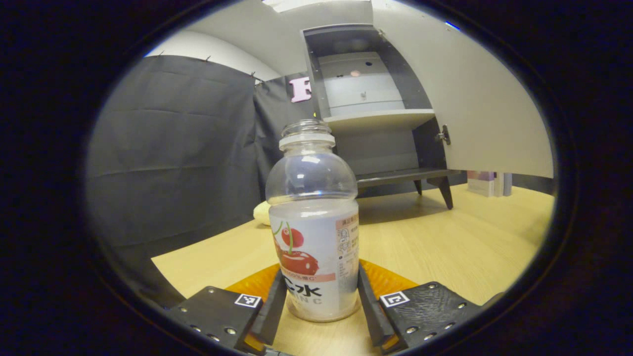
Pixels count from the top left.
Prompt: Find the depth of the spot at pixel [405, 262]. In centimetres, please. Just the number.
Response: 19.6

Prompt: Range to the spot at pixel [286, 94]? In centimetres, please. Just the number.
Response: 113.7

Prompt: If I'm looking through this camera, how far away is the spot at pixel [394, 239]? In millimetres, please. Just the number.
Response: 290

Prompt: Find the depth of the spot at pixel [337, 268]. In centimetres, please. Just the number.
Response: 8.5

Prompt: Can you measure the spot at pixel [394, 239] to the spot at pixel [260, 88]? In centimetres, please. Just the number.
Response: 161.0

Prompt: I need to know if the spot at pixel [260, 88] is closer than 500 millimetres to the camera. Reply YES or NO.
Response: NO

